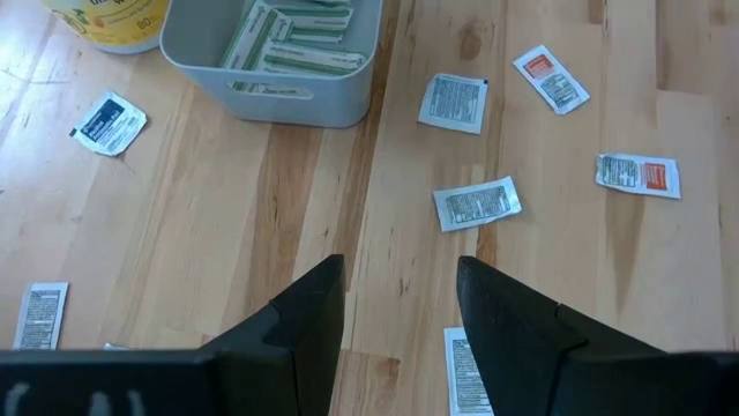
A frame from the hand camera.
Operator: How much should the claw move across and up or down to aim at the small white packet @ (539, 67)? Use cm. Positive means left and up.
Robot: (-13.0, 6.2)
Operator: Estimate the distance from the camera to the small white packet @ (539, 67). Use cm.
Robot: 31.3
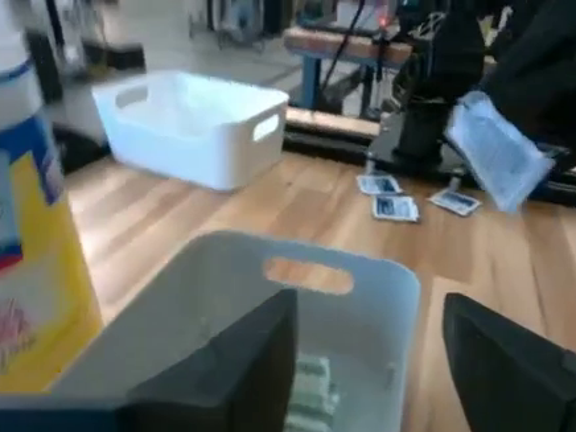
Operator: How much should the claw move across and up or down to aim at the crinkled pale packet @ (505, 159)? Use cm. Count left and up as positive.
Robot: (-6.2, 2.5)
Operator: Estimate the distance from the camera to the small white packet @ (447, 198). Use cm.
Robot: 51.3
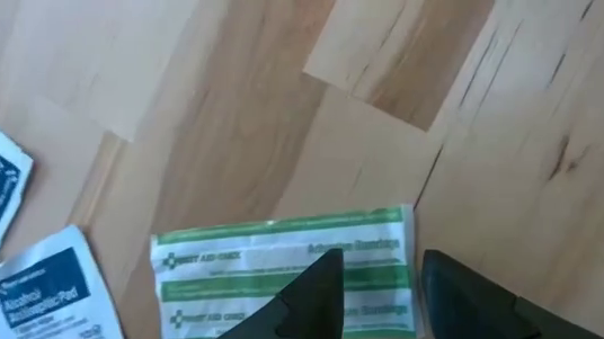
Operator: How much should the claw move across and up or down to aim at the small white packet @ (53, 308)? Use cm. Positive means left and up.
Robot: (11.9, -2.4)
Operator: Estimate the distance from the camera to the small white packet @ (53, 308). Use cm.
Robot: 13.0
